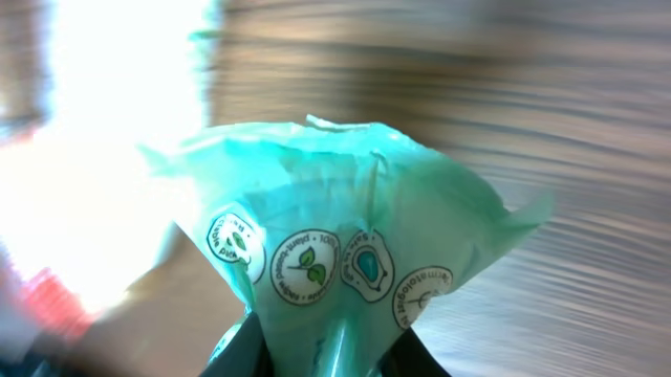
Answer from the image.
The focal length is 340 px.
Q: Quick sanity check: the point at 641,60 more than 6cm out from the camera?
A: yes
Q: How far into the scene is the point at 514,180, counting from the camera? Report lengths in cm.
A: 13.2cm
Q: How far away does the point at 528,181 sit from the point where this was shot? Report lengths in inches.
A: 5.1in
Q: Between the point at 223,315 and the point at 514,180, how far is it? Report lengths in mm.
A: 222mm
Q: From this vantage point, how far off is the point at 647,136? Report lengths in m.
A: 0.110m
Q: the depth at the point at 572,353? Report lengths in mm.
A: 157mm
